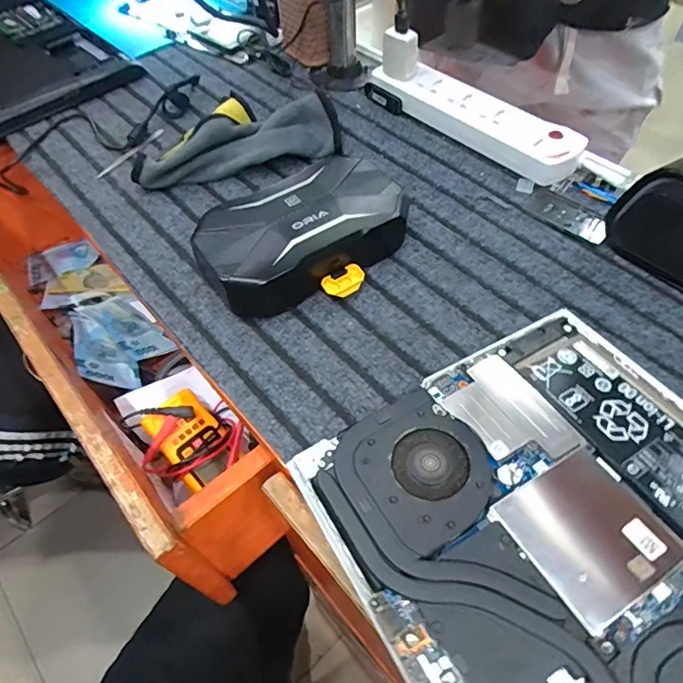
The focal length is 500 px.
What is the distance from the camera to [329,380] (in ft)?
1.279

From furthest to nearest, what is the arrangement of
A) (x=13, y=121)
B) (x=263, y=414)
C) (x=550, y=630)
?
(x=13, y=121)
(x=263, y=414)
(x=550, y=630)

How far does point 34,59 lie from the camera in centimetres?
70.2

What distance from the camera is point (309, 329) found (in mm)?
419

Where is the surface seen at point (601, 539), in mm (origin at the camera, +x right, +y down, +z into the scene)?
(147, 112, 281)

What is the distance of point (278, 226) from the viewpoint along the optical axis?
420 millimetres

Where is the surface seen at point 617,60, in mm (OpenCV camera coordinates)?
(434, -441, 778)

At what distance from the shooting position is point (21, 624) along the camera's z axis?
3.557ft

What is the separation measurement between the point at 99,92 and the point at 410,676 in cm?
70.8

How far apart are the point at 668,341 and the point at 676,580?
0.652 feet

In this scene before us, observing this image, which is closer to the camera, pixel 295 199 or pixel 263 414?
pixel 263 414

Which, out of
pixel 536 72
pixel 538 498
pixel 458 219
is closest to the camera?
pixel 538 498

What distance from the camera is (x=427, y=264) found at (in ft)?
1.492

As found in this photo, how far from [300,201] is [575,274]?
9.94 inches

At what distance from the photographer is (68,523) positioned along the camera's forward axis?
1.111 meters

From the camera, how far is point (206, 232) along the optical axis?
1.399ft

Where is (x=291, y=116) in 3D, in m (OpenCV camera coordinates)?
(-0.055, -0.249, 0.548)

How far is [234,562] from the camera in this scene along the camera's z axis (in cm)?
45.9

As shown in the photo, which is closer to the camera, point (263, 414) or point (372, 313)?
point (263, 414)

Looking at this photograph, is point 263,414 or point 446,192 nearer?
point 263,414

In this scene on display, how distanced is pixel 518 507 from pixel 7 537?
119.5 centimetres

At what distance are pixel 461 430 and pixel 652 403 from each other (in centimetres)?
13.0

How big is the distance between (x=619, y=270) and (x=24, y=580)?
1281mm
